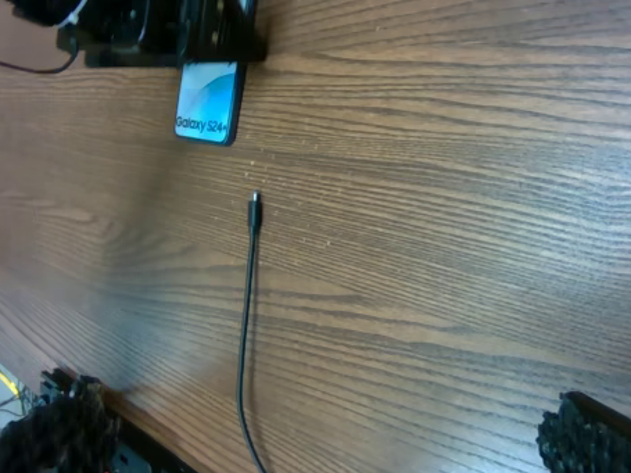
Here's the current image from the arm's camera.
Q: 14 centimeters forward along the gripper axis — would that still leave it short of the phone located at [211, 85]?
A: Yep.
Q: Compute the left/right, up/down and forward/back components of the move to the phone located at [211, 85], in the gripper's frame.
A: 10.9 centimeters to the left, 3.9 centimeters up, 32.9 centimeters forward.
